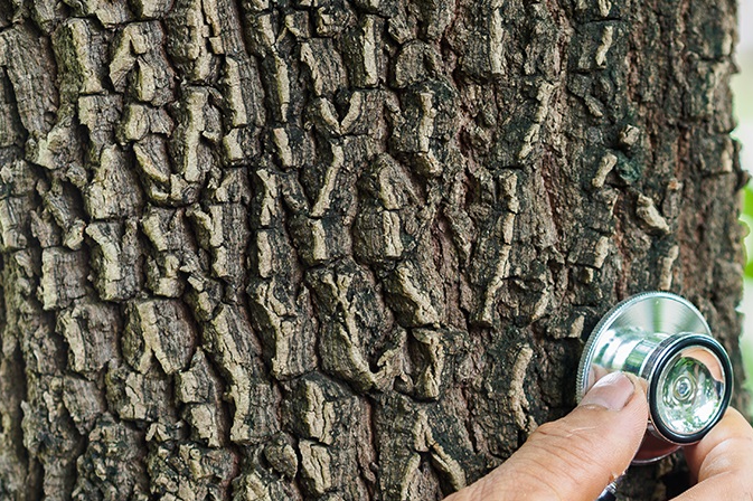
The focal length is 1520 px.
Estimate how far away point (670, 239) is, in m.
0.437
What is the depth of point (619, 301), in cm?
42.9
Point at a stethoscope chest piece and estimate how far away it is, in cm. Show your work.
Position in the image: (664, 367)
Edge pixels: (621, 302), (704, 434)
Size in the image = √((704 − 621)² + (434 − 302)²) = 156 px
Real size ≈ 4.3 cm
Depth = focal length × real size / size in the image = 1520 × 4.3 / 156 = 41.9 cm
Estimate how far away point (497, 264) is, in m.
0.411
